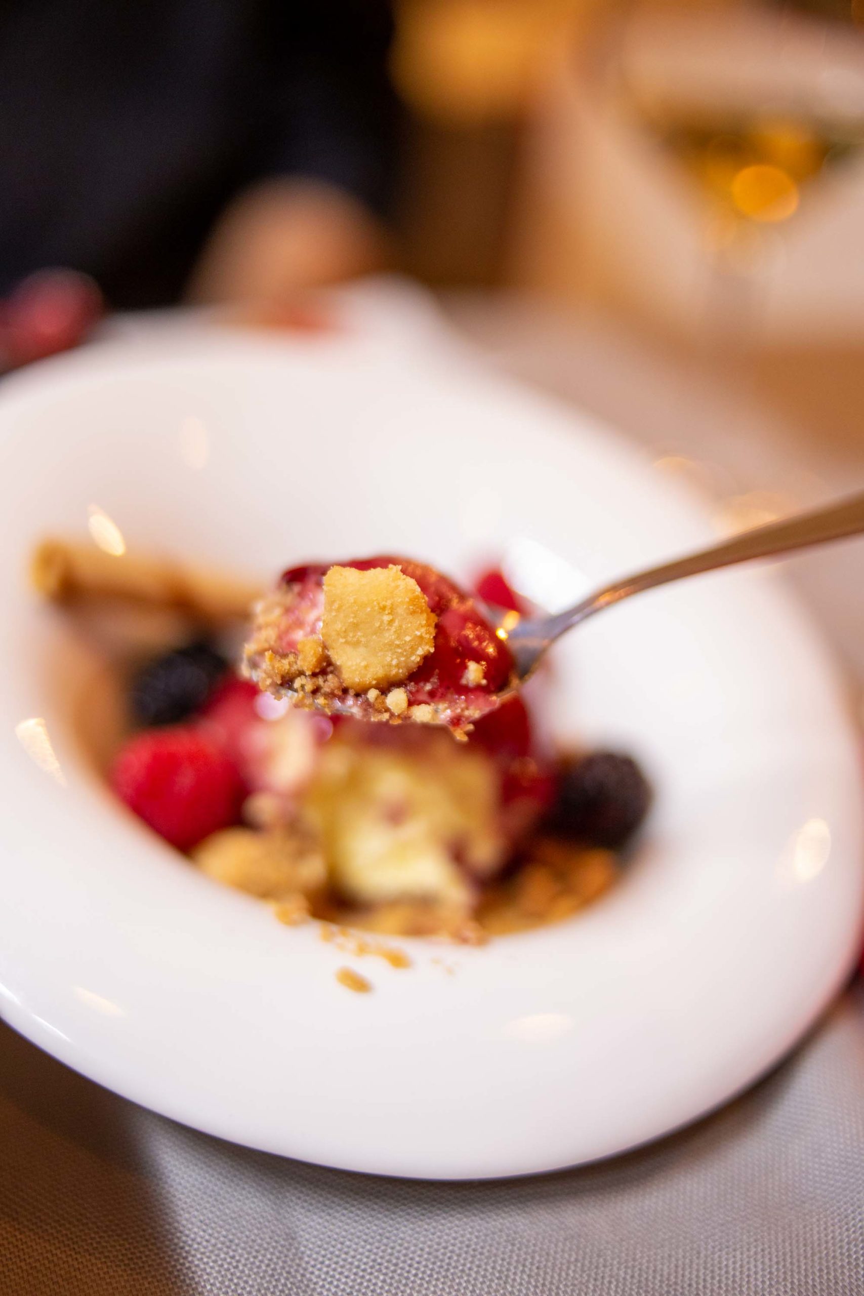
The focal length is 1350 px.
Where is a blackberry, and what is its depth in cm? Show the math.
Location: (600, 800)
Opposite edges: (550, 831), (642, 771)
Size in pixels = √((642 − 550)² + (831 − 771)²) = 110 px
Actual size ≈ 2.0 cm
Depth = focal length × actual size ÷ size in pixels = 1350 × 2.0 ÷ 110 = 24.5 cm
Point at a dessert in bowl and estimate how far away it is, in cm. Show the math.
Location: (359, 753)
Opposite edges: (38, 587), (618, 862)
Size in pixels = √((618 − 38)² + (862 − 587)²) = 642 px
Actual size ≈ 11.6 cm
Depth = focal length × actual size ÷ size in pixels = 1350 × 11.6 ÷ 642 = 24.4 cm
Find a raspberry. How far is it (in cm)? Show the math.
Location: (179, 783)
Opposite edges: (122, 749), (239, 819)
Size in pixels = √((239 − 122)² + (819 − 749)²) = 136 px
Actual size ≈ 2.4 cm
Depth = focal length × actual size ÷ size in pixels = 1350 × 2.4 ÷ 136 = 23.8 cm
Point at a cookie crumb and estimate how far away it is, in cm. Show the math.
Location: (374, 625)
Opposite edges: (360, 570), (390, 683)
Size in pixels = √((390 − 360)² + (683 − 570)²) = 117 px
Actual size ≈ 1.7 cm
Depth = focal length × actual size ÷ size in pixels = 1350 × 1.7 ÷ 117 = 19.6 cm
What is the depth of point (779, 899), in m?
0.22
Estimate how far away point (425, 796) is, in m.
0.25
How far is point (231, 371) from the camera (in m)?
0.28
